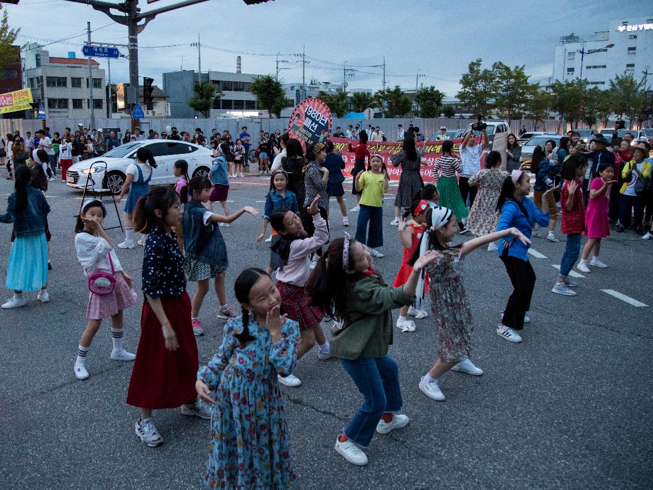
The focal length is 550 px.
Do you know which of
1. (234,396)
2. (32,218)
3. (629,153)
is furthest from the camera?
(629,153)

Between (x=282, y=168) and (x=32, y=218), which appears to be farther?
(x=282, y=168)

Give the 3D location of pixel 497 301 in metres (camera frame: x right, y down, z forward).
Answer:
(2.05, 0.68, 6.60)

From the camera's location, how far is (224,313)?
595 cm

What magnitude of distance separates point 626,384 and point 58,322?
216 inches

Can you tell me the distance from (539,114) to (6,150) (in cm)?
4482

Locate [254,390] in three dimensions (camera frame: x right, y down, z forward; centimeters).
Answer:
(-34, 69, 259)

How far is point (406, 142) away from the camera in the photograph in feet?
30.6

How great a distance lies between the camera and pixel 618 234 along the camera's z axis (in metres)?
10.8

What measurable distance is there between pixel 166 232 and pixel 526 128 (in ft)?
163

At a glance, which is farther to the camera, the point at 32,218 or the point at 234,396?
the point at 32,218

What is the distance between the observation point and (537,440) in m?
3.68

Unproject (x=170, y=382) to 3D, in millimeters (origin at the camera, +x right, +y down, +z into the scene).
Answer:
(-1016, 892, 3534)

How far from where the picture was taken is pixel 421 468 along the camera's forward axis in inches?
133

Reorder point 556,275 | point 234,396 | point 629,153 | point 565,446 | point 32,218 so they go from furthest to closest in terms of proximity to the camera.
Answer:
point 629,153, point 556,275, point 32,218, point 565,446, point 234,396

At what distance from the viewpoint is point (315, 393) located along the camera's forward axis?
430cm

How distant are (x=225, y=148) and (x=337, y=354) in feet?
63.2

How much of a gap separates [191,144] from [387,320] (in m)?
16.2

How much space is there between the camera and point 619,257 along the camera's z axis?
29.5ft

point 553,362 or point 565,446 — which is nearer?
point 565,446

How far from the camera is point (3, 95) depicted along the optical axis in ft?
85.2

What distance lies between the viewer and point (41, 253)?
6.16m

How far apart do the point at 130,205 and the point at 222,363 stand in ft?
22.0
